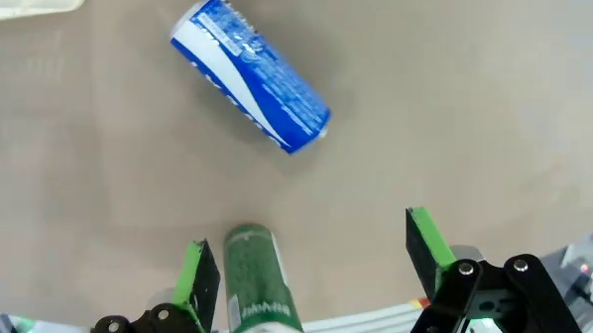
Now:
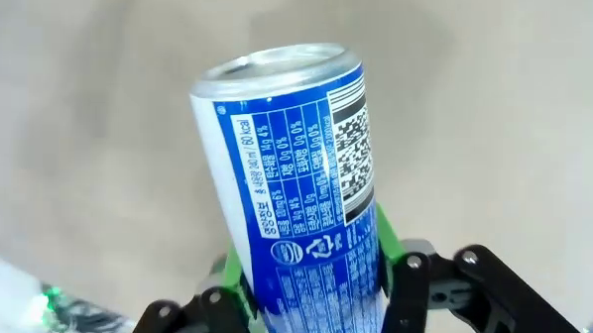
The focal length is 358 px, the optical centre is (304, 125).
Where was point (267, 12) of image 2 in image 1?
hidden
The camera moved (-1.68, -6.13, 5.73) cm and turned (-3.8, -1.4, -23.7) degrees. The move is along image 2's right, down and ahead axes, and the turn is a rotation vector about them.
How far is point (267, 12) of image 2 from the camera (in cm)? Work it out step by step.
In image 1: hidden, so can't triangulate
Estimated depth ~ 20.2 cm
